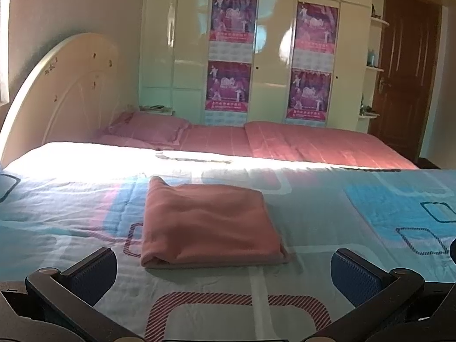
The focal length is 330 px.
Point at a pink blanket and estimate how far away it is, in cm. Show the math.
Pixel: (194, 224)
Edge pixels: (143, 222), (270, 222)
Size in pixels = 270 - 143 = 127 px
Real size ~ 24.7 cm
Depth = focal length * real size / size in pixels = 330 * 24.7 / 127 = 64.2 cm
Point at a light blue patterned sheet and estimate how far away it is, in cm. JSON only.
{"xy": [63, 202], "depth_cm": 65.3}
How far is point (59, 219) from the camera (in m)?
0.592
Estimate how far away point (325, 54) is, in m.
2.728
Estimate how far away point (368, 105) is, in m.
3.243
